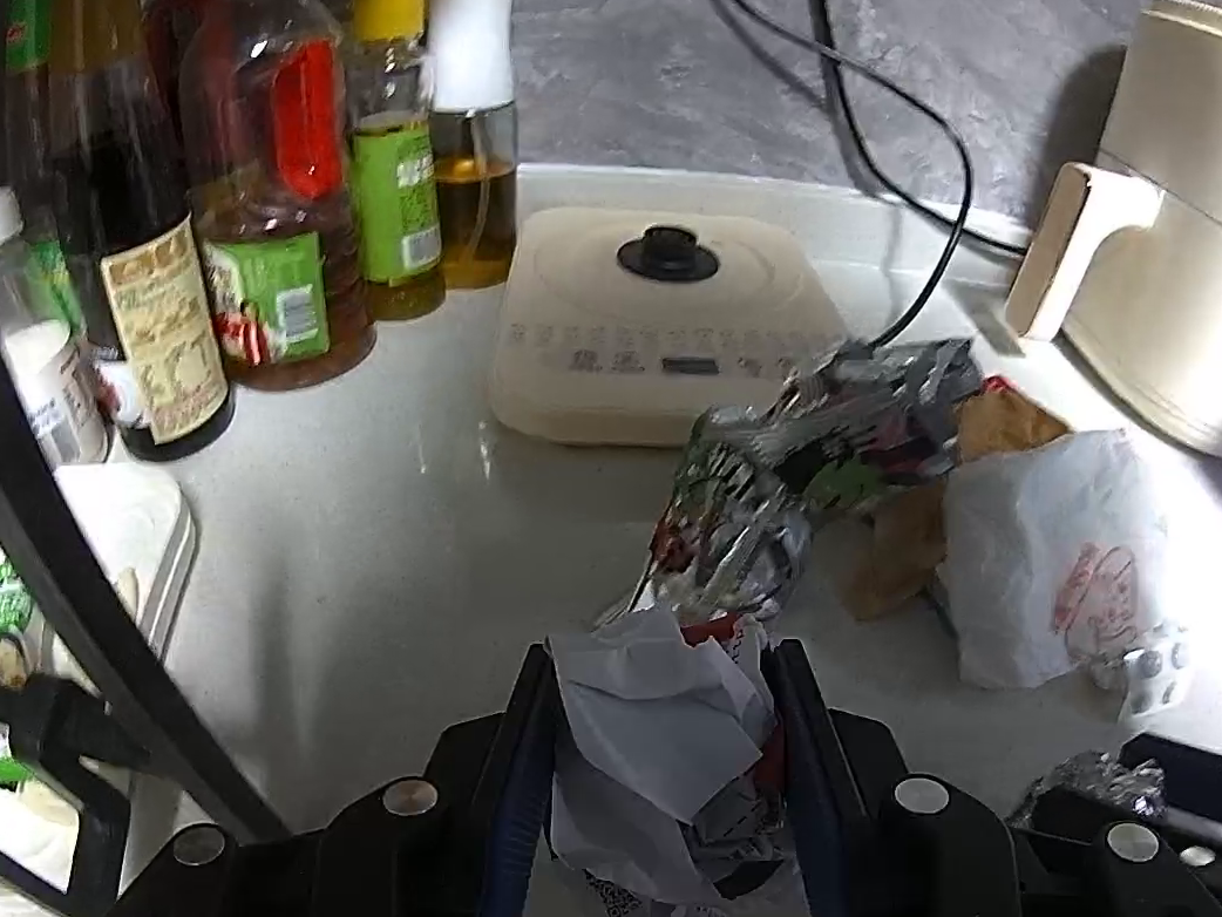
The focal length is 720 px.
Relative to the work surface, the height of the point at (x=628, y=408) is 1.0 in.
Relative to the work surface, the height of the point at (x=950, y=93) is 5.4 in.
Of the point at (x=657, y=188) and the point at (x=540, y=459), the point at (x=657, y=188) is higher.
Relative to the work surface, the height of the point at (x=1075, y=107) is 6.0 in.
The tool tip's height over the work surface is 3.1 in.
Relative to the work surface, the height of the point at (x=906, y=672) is 0.0 in.
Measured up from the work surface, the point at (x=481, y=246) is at 1.0 in.
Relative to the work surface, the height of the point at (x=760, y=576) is 1.3 in.
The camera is 7.5 in above the work surface.
